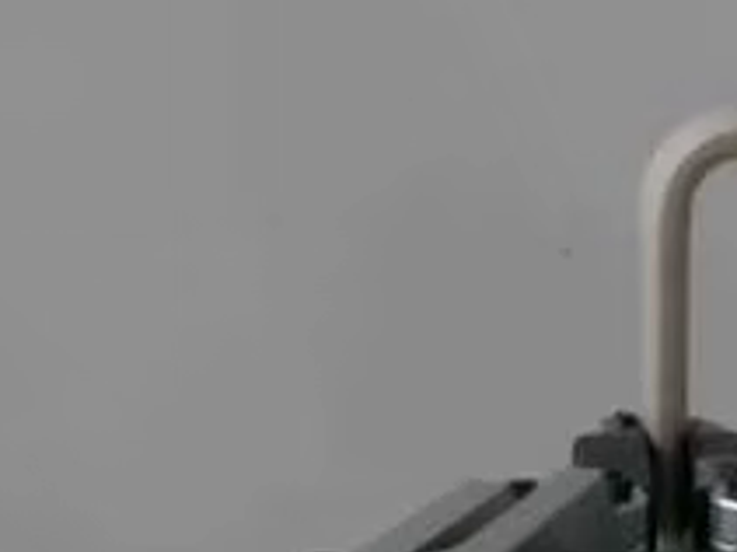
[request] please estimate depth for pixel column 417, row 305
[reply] ~22.5 in
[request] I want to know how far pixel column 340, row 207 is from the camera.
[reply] ~22.5 in
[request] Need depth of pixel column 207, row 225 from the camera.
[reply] ~23.2 in
